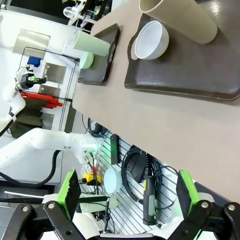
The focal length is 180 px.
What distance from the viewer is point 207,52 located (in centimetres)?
34.2

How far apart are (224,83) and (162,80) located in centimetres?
18.0

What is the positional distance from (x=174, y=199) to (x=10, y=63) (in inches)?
174.35

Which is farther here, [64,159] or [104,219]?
[64,159]

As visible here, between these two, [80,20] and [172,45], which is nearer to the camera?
[172,45]

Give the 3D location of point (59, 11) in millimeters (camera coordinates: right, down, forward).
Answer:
(-1497, -2678, 3747)

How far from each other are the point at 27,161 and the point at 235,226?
15.864 feet

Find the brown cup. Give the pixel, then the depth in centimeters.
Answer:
[183,17], 26.5 centimeters

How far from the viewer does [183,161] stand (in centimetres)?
36.4

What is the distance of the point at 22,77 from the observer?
0.96 meters

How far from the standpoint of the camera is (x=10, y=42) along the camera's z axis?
3476 mm

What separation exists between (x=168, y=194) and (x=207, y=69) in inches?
16.51

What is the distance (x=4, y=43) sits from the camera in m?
3.42

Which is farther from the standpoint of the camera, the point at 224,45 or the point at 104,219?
the point at 104,219

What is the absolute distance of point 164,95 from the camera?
44.8cm

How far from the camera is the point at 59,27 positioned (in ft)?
12.73

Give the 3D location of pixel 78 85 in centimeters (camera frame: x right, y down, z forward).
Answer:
(-25.7, -21.4, 109.9)

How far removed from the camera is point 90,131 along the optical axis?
3.531 ft
